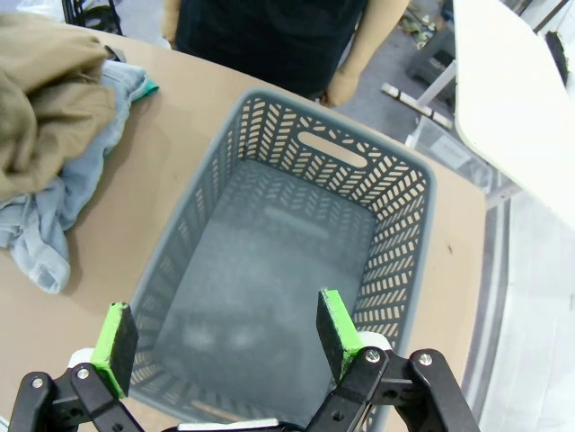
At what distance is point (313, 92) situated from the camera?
63.7cm

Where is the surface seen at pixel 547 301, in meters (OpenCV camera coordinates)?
(1.161, 0.345, 1.091)

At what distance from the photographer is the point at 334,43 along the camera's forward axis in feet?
1.699

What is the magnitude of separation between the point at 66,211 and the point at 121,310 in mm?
278

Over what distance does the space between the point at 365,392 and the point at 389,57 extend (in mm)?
2165

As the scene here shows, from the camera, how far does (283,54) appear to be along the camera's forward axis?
521 mm

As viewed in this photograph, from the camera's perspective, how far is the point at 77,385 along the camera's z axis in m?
0.068

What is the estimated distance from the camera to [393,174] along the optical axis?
0.348 metres

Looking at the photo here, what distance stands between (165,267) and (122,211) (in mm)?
144

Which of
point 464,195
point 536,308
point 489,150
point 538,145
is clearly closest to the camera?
point 464,195

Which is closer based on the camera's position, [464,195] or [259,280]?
[259,280]

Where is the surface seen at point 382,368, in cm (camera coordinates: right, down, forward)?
(2.7, 4.1, 8.3)

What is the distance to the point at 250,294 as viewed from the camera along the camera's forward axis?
357mm

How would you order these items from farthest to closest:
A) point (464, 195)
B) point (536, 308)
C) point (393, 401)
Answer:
point (536, 308) → point (464, 195) → point (393, 401)

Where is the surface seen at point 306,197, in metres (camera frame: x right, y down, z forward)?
(0.025, -0.033, 0.413)

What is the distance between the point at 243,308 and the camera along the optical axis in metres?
0.351

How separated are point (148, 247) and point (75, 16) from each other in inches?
66.97

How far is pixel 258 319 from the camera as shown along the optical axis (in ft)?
1.149

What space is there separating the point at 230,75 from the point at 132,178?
8.67 inches

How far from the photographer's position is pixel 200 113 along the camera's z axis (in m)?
0.427

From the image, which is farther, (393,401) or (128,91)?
(128,91)

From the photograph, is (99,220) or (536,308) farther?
(536,308)

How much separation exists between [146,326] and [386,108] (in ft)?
5.644
